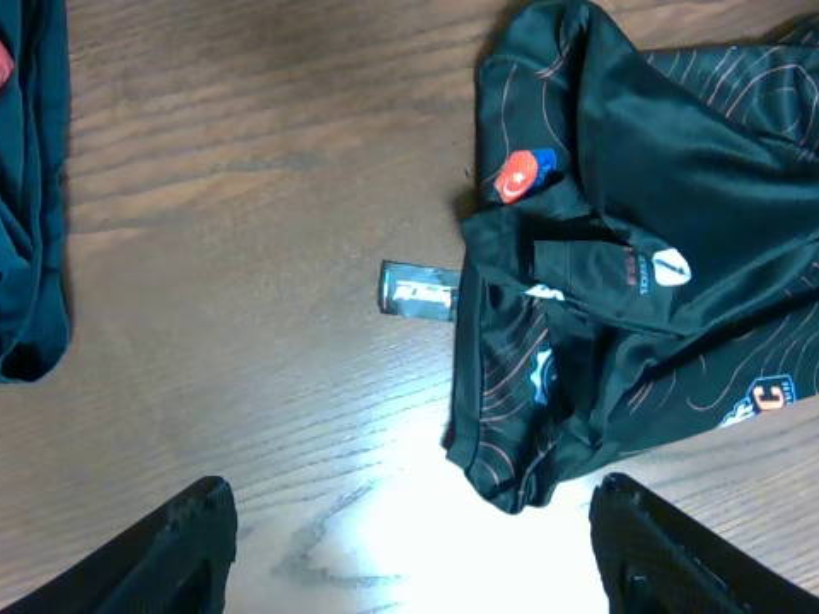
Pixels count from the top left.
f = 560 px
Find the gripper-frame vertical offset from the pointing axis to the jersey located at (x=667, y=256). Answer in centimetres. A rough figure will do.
The gripper should go 4 centimetres down.
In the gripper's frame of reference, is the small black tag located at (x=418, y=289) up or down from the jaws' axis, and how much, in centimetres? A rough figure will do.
Move the gripper 6 centimetres down.
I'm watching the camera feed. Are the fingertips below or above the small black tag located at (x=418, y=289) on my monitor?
In the picture, the fingertips are below the small black tag located at (x=418, y=289).
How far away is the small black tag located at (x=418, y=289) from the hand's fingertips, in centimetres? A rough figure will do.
Close to 23 centimetres.
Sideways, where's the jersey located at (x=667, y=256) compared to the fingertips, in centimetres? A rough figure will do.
Maybe 14 centimetres right.
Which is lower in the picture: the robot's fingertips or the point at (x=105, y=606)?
The point at (x=105, y=606) is lower in the picture.
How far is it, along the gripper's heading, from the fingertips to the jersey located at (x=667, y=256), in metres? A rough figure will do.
The jersey located at (x=667, y=256) is 0.21 metres ahead.
